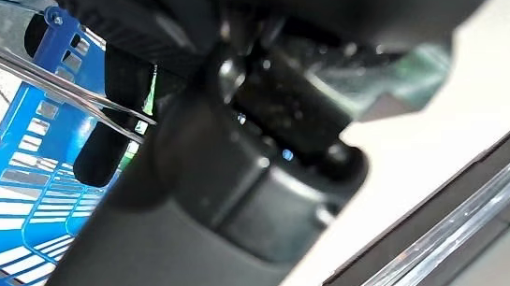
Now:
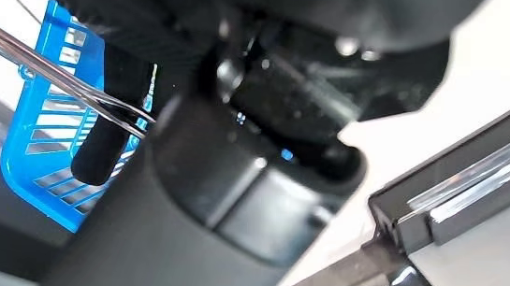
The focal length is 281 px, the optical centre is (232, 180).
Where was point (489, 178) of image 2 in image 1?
[425, 260]
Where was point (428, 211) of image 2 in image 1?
out of view
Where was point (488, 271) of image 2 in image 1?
out of view
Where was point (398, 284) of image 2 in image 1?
out of view
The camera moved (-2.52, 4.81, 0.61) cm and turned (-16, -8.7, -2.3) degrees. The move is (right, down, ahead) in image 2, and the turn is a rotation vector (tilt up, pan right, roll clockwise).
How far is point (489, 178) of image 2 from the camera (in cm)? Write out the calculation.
In image 1: (425, 260)
Lens distortion: small
Without the rotation = (425, 260) rotated by (16, 8.7, 2.3) degrees = (482, 193)
Disparity in y = 193 - 178 = 15 px
Pixels from centre = 193 - 180 = 13 px
Depth = (focal length * move down - pixels from centre * move ahead) / disparity = (281 * 4.81 - 13 * 0.61) / 15 = (1351.61 - 7.93) / 15 = 1343.68 / 15 = 89.6 cm
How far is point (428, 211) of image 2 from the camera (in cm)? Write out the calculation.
In image 1: out of view, so can't triangulate
Estimated depth: about 93.7 cm
